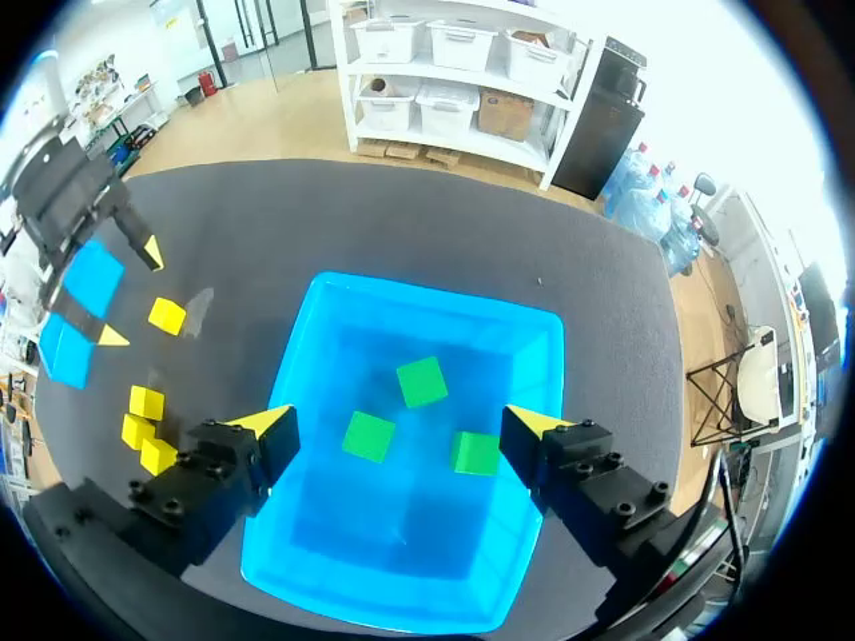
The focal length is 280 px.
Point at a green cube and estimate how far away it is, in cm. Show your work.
Position in the image: (422, 383)
Edges: (415, 362), (428, 403)
Size in the image = sqrt((428 - 415)**2 + (403 - 362)**2) = 43 px
Physical size ~ 2.9 cm
Depth = focal length * physical size / size in the image = 280 * 2.9 / 43 = 18.9 cm
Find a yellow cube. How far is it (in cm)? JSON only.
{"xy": [167, 314], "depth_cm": 21.7}
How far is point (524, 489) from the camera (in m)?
0.14
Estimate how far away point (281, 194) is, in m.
0.31
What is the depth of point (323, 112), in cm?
161.6
